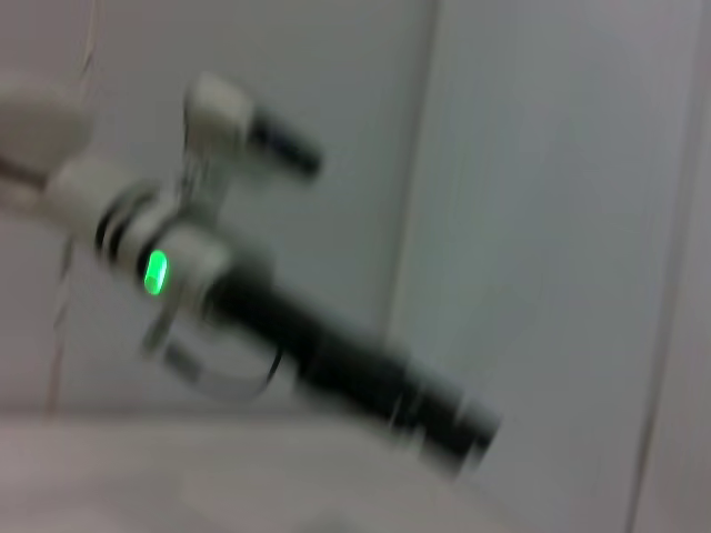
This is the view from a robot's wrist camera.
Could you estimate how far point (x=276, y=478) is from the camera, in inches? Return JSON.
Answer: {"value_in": 26.1}
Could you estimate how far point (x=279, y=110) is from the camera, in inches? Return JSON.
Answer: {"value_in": 28.5}
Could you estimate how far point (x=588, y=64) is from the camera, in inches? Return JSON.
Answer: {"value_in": 21.6}
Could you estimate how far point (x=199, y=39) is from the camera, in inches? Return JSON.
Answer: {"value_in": 26.7}
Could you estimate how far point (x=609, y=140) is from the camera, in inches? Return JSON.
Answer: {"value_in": 20.8}
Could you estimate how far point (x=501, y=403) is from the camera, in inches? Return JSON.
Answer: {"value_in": 24.8}
